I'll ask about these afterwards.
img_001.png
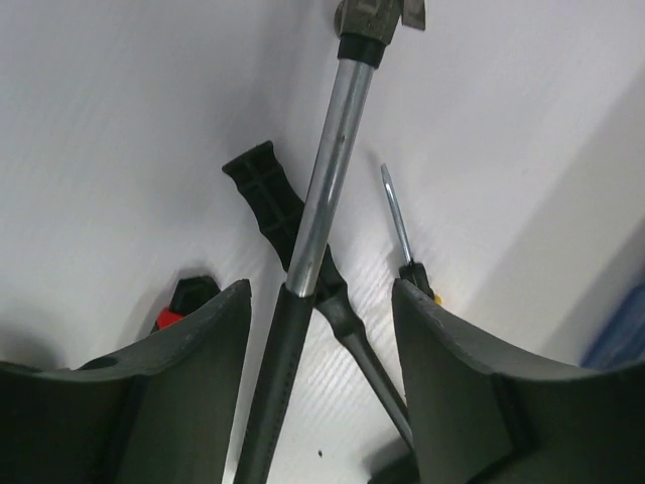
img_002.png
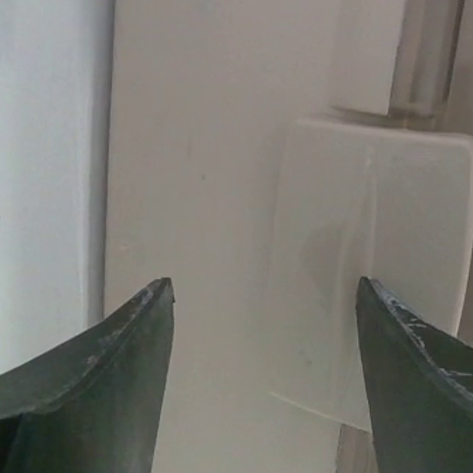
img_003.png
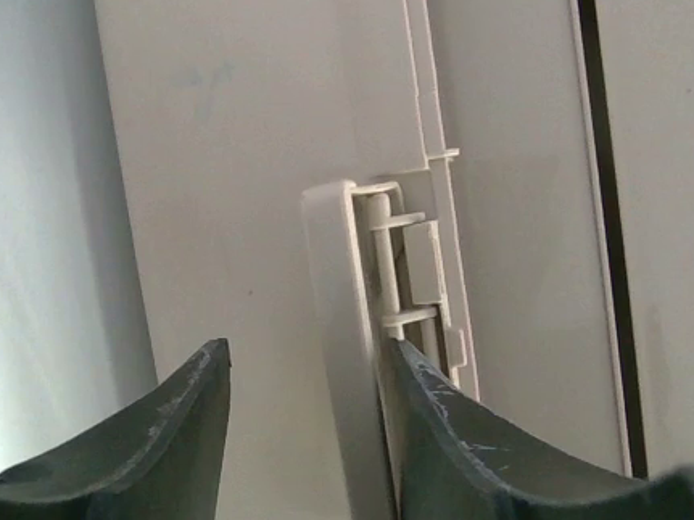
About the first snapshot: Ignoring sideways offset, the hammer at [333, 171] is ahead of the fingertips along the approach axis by 26 millimeters.
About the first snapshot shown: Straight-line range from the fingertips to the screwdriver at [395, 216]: 55 millimeters.
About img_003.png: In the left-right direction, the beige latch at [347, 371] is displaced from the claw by 9 millimeters right.
